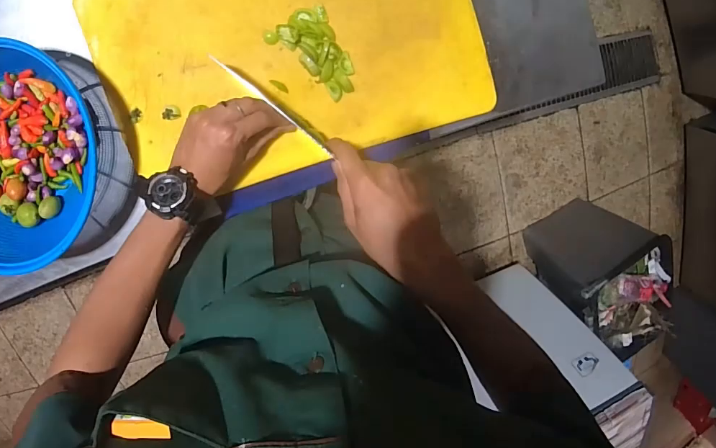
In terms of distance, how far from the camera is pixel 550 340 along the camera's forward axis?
3.559 ft

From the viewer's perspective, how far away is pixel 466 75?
0.510m

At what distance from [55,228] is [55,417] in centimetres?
28.0

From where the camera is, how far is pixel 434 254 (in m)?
0.388

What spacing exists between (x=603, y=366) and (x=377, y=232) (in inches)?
38.11

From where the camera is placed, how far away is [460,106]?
0.520 meters

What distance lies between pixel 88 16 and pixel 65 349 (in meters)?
0.368

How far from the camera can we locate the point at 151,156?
0.465m

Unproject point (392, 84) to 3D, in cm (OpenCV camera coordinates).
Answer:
(4.5, -16.1, 50.0)

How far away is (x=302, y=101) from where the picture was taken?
0.483 metres

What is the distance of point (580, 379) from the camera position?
990 millimetres

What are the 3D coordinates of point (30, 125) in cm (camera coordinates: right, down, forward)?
(-38.2, -12.6, 41.1)

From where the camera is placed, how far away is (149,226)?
15.46 inches

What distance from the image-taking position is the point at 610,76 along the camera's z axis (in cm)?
144.0

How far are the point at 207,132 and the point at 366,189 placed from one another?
157 millimetres

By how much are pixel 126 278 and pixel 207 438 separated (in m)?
0.201

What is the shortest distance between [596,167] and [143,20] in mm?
1626

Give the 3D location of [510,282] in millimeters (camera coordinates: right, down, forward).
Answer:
(484, 174, 1323)
